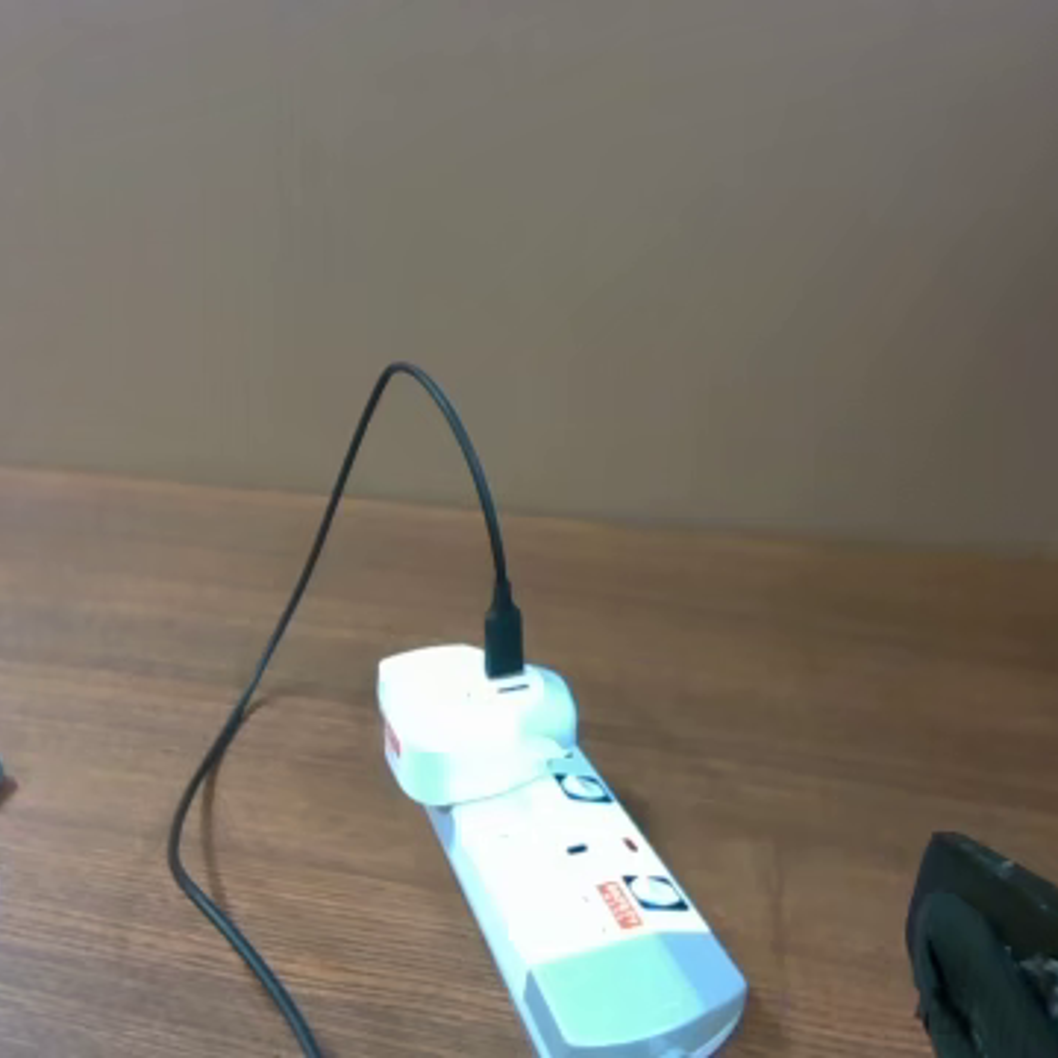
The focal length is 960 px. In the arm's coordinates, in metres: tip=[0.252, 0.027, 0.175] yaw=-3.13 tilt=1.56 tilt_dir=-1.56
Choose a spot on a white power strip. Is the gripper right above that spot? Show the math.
White power strip: at (627, 985)
Spot straight below the gripper: below the image
Gap right in the image ≈ 0.056 m
Gap up in the image ≈ 0.125 m
Image right, in the arm's axes = (cos(yaw), sin(yaw)) = (cos(-3.13), sin(-3.13)) = (-1.000, -0.012)
Image up, in the arm's axes = (-sin(yaw), cos(yaw)) = (0.012, -1.000)
Move = gap right · image right + gap up · image up = 0.056 · (-1.000, -0.012) + 0.125 · (0.012, -1.000) = (-0.054, -0.126) m
New position = tip + move = (0.252, 0.027) + (-0.054, -0.126) = (0.198, -0.099) m
Length of the move = √((-0.054)² + (-0.126)²) = 0.137 m
Lined up (within 0.02 m)? 0.137 ≥ 0.02, so no
